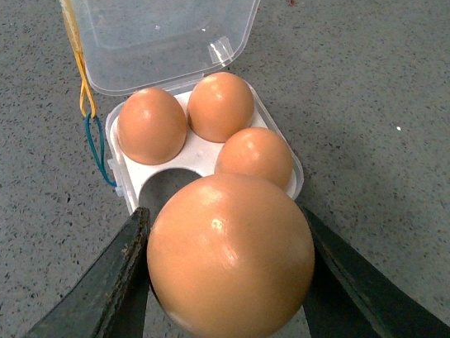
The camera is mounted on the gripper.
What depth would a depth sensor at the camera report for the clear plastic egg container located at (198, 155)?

200 mm

